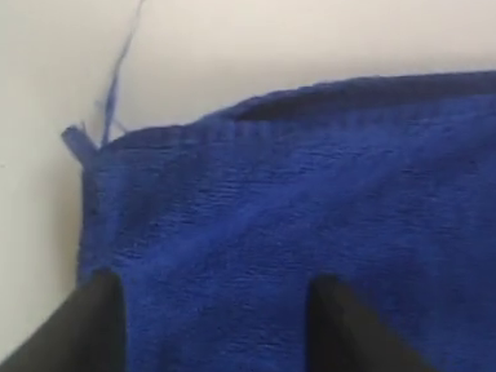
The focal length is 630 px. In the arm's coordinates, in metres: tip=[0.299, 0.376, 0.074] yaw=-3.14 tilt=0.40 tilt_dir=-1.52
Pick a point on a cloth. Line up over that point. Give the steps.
Cloth: at (463, 198)
Spot straight below the gripper: (210, 280)
Offset right in the image ≈ 0.071 m
Offset up in the image ≈ 0.023 m
Image right, in the arm's axes = (cos(yaw), sin(yaw)) = (cos(-3.14), sin(-3.14)) = (-1.000, -0.002)
Image up, in the arm's axes = (-sin(yaw), cos(yaw)) = (0.002, -1.000)
Move = offset right × image right + offset up × image up = 0.071 × (-1.000, -0.002) + 0.023 × (0.002, -1.000) = (-0.071, -0.023) m
New position = tip + move = (0.299, 0.376) + (-0.071, -0.023) = (0.228, 0.353) m
Length of the move = √((-0.071)² + (-0.023)²) = 0.075 m
Lined up to begin with (within 0.02 m)? 0.075 ≥ 0.02, so no
